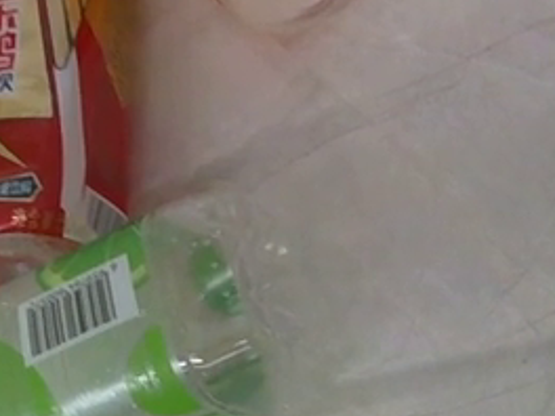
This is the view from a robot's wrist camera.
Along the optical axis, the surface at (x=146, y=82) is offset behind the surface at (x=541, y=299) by 3.2 inches.
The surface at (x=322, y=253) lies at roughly 10.1 inches from the camera.
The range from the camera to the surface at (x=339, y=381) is 9.5 inches.
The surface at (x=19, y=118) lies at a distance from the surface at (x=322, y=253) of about 3.9 inches.
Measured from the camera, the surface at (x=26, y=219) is 9.2 inches away.
